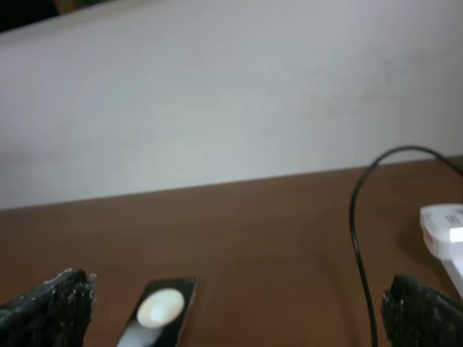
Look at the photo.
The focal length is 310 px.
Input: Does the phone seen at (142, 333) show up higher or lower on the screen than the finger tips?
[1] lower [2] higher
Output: 1
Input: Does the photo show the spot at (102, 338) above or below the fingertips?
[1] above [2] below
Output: 2
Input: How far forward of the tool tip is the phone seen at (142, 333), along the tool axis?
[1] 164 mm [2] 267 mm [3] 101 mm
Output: 1
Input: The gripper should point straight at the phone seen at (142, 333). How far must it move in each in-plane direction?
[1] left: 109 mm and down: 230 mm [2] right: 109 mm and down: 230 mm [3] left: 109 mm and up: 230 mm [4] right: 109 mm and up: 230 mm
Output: 1
